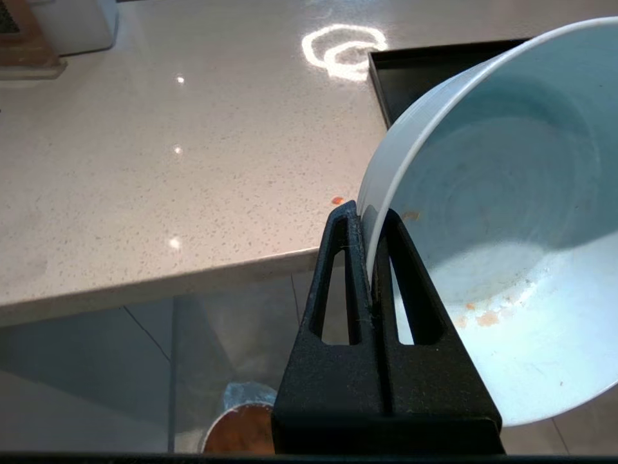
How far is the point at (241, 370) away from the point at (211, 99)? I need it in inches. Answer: ~33.1in
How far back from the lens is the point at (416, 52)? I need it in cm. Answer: ~59.8cm
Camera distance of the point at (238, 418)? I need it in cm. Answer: ~88.2cm
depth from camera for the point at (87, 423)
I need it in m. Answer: ~0.668m
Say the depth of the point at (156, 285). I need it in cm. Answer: ~41.5cm
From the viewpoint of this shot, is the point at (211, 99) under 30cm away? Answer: no
